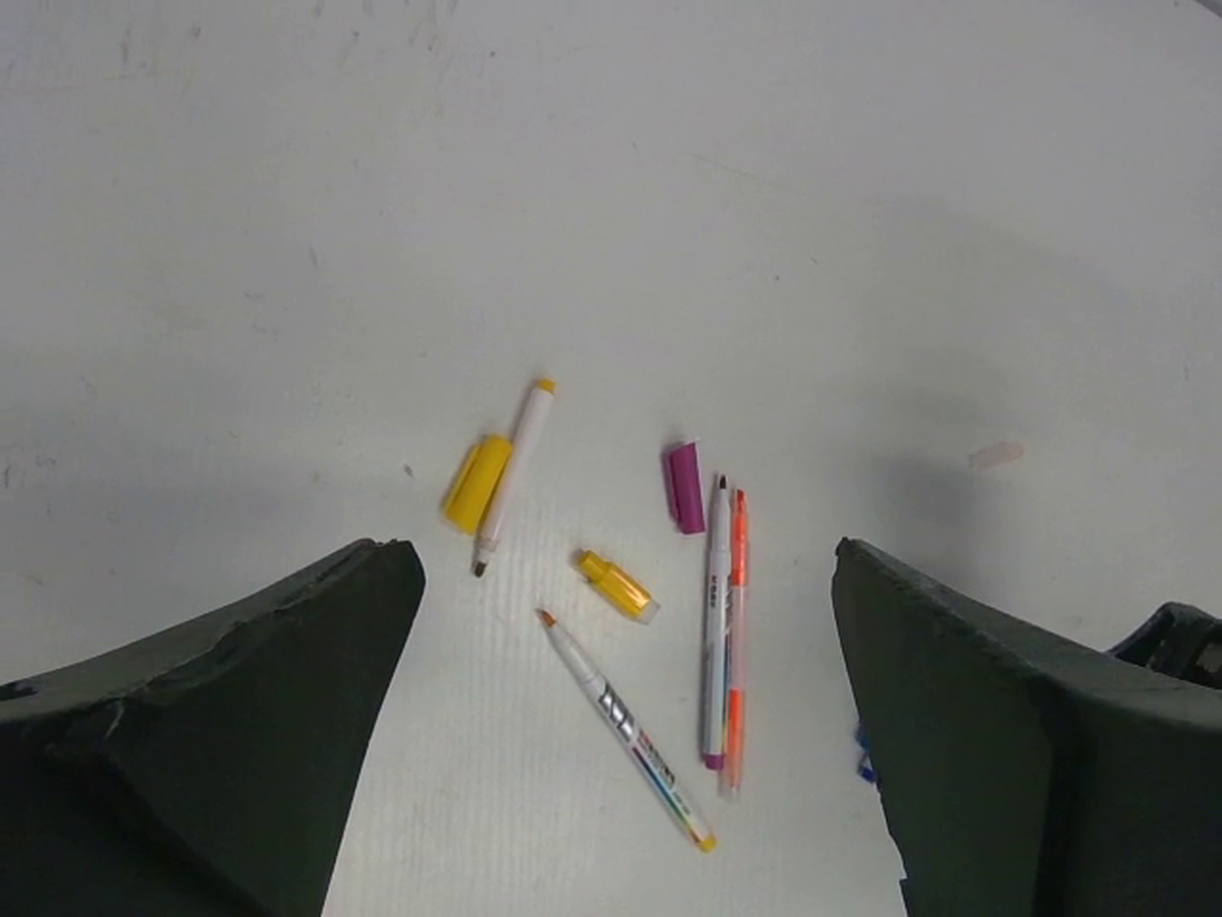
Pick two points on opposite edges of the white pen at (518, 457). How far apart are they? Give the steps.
Actual size ≈ 8.8 cm
Edges: (475, 573), (548, 378)
Apparent size = √((548 - 475)² + (573 - 378)²) = 208 px
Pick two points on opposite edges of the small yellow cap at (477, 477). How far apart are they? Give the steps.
Actual size ≈ 4.1 cm
Edges: (456, 526), (496, 435)
Apparent size = √((496 - 456)² + (526 - 435)²) = 99 px
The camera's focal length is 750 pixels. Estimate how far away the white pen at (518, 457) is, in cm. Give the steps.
Depth = focal length × actual size / apparent size = 750 × 8.8 / 208 = 31.7 cm
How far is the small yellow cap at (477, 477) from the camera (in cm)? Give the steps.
Depth = focal length × actual size / apparent size = 750 × 4.1 / 99 = 31.1 cm
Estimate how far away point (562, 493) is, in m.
0.327
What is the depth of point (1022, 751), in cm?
8.0
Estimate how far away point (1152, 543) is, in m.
0.488
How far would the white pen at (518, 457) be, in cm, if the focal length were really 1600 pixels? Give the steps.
Depth = focal length × actual size / apparent size = 1600 × 8.8 / 208 = 67.7 cm
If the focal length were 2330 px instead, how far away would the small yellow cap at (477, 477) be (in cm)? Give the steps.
Depth = focal length × actual size / apparent size = 2330 × 4.1 / 99 = 96.5 cm
